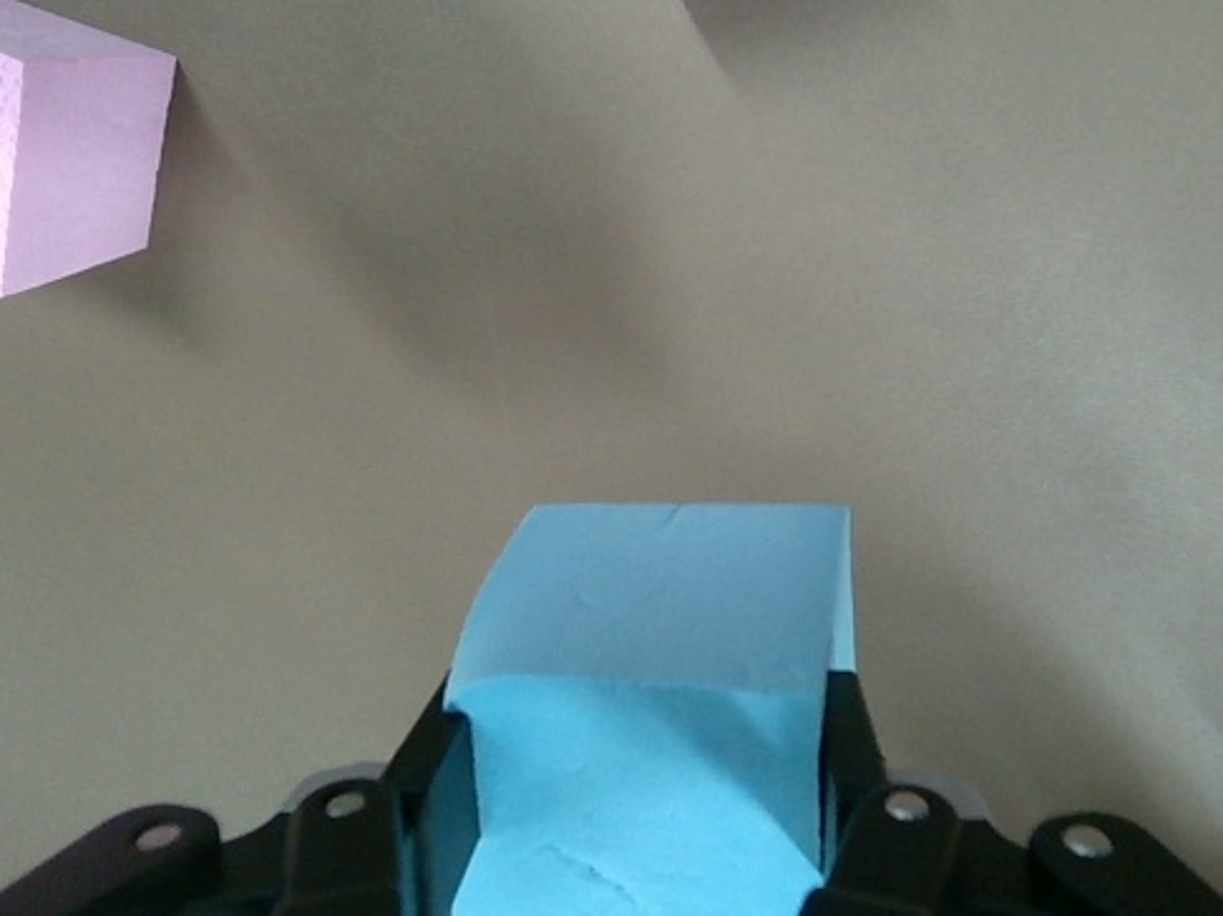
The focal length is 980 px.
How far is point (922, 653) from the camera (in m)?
0.337
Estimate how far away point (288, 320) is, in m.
0.305
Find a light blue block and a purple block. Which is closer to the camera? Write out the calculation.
Light blue block: at (645, 658), depth ≈ 13.4 cm
Purple block: at (31, 111), depth ≈ 23.0 cm
Depths: 13.4 < 23.0
Closer: light blue block
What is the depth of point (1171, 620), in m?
0.329
